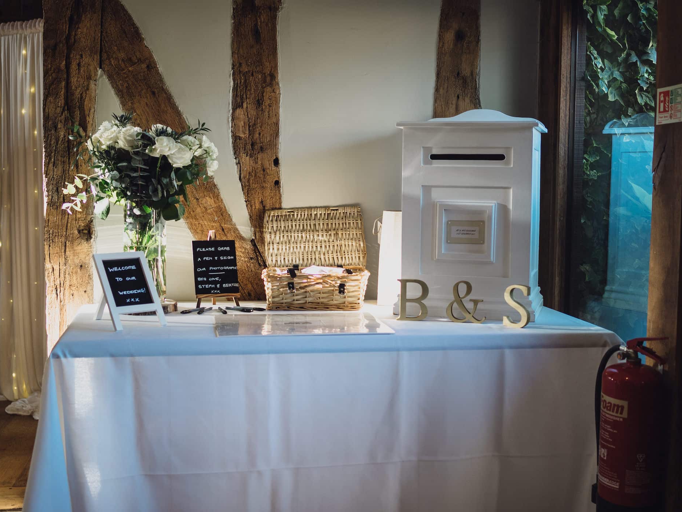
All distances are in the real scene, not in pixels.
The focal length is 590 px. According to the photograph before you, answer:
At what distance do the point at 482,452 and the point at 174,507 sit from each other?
2.98ft

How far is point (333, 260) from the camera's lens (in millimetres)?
2392

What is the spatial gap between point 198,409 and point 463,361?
0.78 metres

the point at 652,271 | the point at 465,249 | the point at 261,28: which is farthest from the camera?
the point at 261,28

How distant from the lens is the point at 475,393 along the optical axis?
1754mm

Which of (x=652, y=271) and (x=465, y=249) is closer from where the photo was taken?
(x=652, y=271)

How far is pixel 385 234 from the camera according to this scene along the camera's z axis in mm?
2277

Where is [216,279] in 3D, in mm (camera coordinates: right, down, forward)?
(-457, 86, 2148)

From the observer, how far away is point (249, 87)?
2357 mm

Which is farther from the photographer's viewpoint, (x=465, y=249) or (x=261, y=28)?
(x=261, y=28)

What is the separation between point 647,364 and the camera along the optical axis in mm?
1687

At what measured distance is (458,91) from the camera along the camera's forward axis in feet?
7.98

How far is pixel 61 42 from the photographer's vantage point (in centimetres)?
225

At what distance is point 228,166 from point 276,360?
0.99 metres

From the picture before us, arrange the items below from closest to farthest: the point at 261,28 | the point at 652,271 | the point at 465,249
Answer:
1. the point at 652,271
2. the point at 465,249
3. the point at 261,28

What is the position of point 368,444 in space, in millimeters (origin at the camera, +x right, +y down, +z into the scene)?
(81, 551, 1729)

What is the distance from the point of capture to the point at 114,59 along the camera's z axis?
2290 mm

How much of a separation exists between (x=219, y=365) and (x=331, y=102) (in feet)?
4.04

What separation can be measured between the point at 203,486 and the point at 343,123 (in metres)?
1.47

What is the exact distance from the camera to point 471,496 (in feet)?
5.81

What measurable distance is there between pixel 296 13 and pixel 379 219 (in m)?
0.89

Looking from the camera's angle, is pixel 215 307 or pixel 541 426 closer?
pixel 541 426

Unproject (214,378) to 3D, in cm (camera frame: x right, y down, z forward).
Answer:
(-35, 34, 165)
